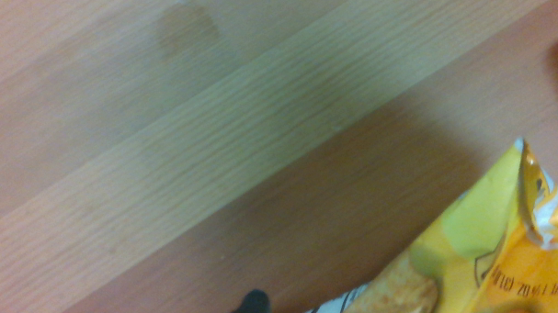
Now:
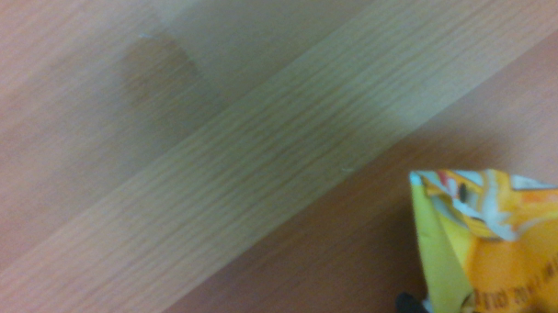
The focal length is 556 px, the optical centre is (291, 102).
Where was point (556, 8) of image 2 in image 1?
[516, 4]
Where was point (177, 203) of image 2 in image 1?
[192, 145]
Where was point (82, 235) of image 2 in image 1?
[109, 167]
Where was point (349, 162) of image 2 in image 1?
[339, 121]
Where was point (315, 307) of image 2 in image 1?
[303, 244]
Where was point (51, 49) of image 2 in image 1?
[98, 6]
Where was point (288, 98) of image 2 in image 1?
[291, 63]
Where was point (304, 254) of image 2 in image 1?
[296, 198]
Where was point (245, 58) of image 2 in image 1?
[258, 26]
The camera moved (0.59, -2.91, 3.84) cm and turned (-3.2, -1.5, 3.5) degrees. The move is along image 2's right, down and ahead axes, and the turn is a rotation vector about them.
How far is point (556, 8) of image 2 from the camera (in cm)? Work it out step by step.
Same point in image 1: (516, 4)
Lens distortion: small
With the camera's turn undone = (516, 4) rotated by (3.2, 1.5, -3.5) degrees = (528, -44)
Disparity in y = -44 - 8 = -52 px
Pixels from centre = -44 - 102 = -146 px
Depth = (focal length * move down - pixels from centre * move ahead) / disparity = (556 * (-2.91) - (-146) * 3.84) / (-52) = (-1617.96 - (-560.64)) / (-52) = -1057.32 / (-52) = 20.3 cm
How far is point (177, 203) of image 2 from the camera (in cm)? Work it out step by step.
Same point in image 1: (192, 145)
Lens distortion: small
With the camera's turn undone = (192, 145) rotated by (3.2, 1.5, -3.5) degrees = (209, 119)
Disparity in y = 119 - 203 = -84 px
Pixels from centre = 119 - 102 = 17 px
Depth = (focal length * move down - pixels from centre * move ahead) / disparity = (556 * (-2.91) - 17 * 3.84) / (-84) = (-1617.96 - 65.28) / (-84) = -1683.24 / (-84) = 20.0 cm
